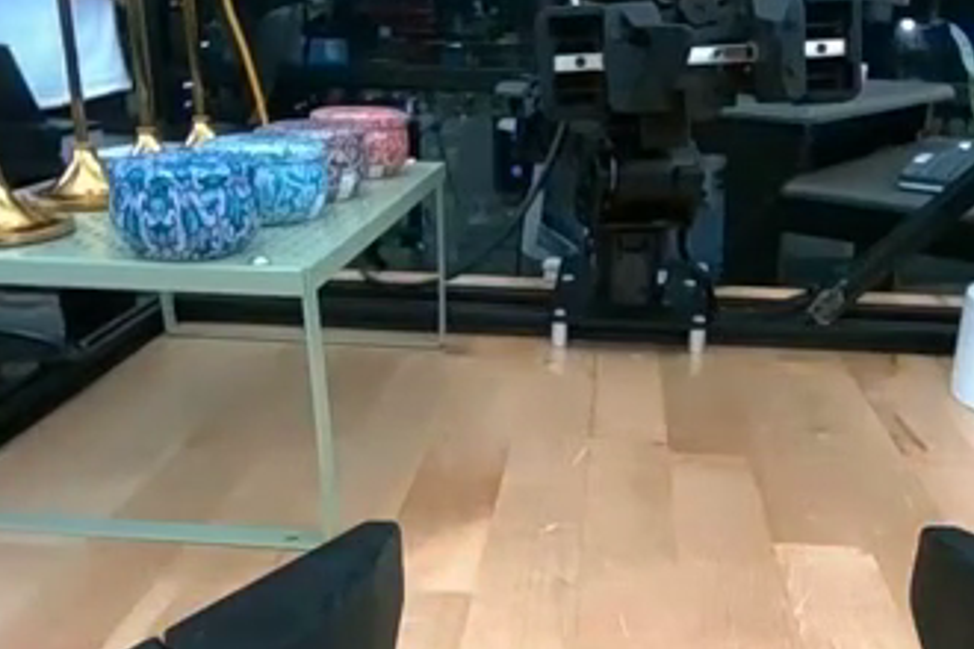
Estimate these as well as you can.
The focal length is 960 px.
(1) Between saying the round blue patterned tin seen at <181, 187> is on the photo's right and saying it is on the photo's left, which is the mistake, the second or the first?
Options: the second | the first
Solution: the first
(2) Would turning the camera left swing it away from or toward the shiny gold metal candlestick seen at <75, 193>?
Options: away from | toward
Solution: toward
